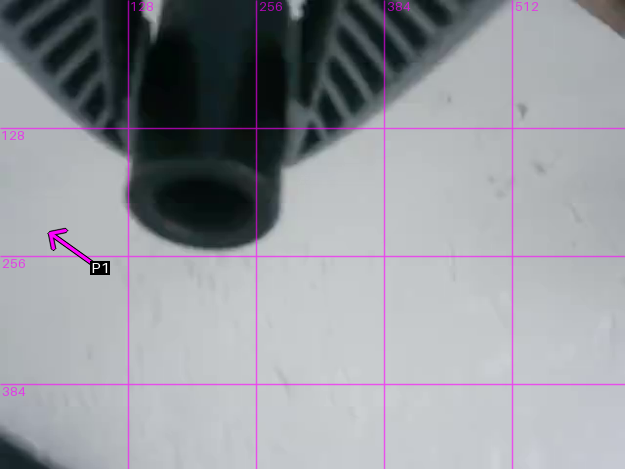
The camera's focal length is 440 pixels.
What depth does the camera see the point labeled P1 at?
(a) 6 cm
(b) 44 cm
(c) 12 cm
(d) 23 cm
(d) 23 cm
